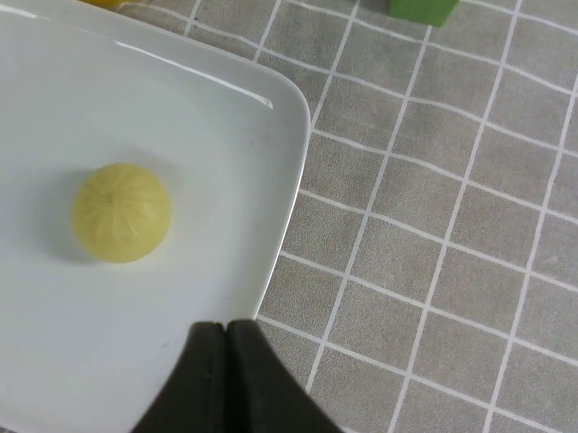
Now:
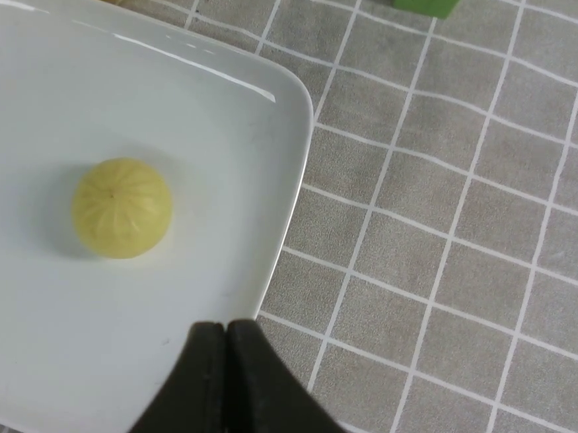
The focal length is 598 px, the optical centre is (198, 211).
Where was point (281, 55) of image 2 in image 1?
[278, 62]
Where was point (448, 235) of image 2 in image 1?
[444, 240]
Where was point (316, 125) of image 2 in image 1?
[313, 131]
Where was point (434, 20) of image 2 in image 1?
[429, 28]
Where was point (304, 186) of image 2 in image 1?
[302, 192]
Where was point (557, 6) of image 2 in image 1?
[551, 15]
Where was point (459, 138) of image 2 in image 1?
[454, 144]
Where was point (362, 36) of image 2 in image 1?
[359, 44]
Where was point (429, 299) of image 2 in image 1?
[425, 304]
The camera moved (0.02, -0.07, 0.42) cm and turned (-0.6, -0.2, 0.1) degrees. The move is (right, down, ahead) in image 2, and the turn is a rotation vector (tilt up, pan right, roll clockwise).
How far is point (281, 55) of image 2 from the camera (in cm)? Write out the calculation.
In image 1: (278, 62)
Lens distortion: small
With the camera's turn undone = (278, 62) rotated by (0.6, 0.2, -0.1) degrees = (280, 55)
Shift in x = 280 − 281 = -1 px, too small to triangulate
Depth ≈ 38.1 cm
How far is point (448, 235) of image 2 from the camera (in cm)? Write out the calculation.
In image 1: (444, 240)
Lens distortion: small
With the camera's turn undone = (444, 240) rotated by (0.6, 0.2, -0.1) degrees = (446, 233)
Shift in x = 446 − 448 = -2 px, too small to triangulate
Depth ≈ 35.0 cm
